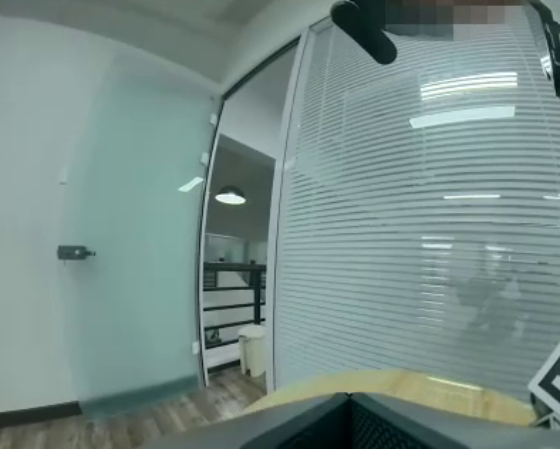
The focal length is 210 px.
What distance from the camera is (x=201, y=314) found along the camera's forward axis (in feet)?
5.126

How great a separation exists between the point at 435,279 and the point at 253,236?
2240 mm

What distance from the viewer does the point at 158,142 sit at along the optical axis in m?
1.489

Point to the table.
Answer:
(449,398)

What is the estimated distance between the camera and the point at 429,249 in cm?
48.3

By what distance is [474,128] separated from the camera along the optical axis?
17.21 inches

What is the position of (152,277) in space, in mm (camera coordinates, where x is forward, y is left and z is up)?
(1387, 866, -314)

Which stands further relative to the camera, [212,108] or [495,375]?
[212,108]

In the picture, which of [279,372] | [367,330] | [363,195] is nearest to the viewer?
[367,330]

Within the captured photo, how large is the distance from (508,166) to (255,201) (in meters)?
2.443

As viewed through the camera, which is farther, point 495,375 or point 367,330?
point 367,330

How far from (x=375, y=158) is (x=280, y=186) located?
1.366ft

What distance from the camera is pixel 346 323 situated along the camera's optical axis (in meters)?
0.638

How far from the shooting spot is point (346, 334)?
0.629 meters

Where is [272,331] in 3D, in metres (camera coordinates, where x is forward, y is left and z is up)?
(0.886, 0.052, -0.470)

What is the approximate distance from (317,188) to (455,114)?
1.677 feet

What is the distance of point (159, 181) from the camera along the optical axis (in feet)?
4.873

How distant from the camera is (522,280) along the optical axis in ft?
0.953
